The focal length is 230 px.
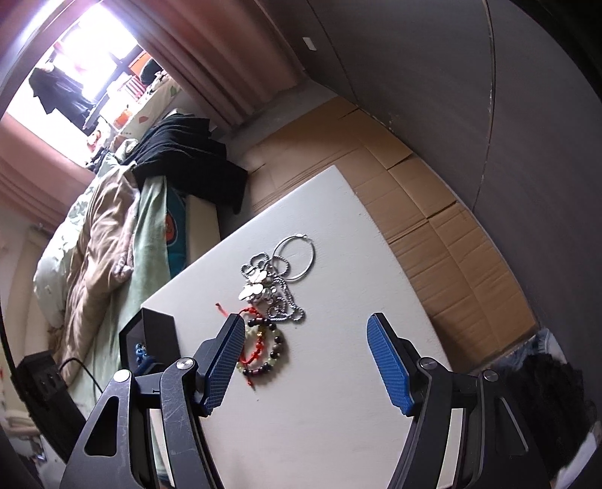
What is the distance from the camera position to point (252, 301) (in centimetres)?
25.0

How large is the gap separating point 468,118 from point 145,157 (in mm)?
1022

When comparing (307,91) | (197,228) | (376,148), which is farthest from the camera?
(307,91)

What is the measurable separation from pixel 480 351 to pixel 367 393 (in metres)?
0.492

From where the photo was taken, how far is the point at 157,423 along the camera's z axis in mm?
250

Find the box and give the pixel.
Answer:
[160, 333]

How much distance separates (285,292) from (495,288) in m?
0.579

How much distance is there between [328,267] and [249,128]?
1.458 m

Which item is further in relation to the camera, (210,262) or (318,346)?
(210,262)

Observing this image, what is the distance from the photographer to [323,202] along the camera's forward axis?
25.5 centimetres

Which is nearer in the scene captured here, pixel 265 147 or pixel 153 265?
pixel 153 265

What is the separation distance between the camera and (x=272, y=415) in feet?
0.634

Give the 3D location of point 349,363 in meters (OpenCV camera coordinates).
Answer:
(0.038, 0.090, 0.182)

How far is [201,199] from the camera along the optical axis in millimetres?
859

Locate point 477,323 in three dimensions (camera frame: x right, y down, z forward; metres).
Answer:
(0.446, 0.166, 0.460)

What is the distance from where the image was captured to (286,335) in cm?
22.0

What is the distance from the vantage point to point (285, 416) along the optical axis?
187mm

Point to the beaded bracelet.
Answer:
[272,356]

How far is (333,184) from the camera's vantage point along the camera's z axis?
25.6 cm
